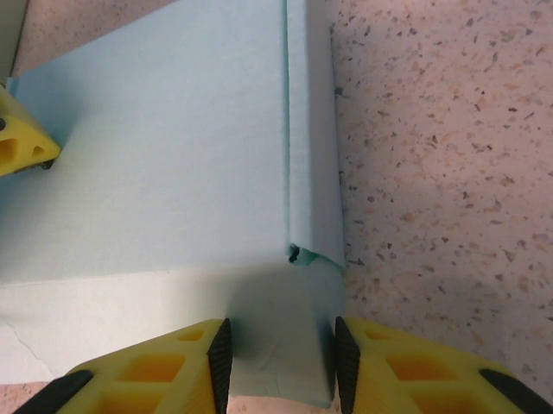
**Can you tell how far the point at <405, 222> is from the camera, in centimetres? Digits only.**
11.2

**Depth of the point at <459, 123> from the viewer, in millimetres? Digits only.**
113

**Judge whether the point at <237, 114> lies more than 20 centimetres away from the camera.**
No.

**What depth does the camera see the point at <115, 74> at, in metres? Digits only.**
0.133

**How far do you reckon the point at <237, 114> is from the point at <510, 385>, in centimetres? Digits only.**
9.1

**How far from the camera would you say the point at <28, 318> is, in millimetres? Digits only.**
126

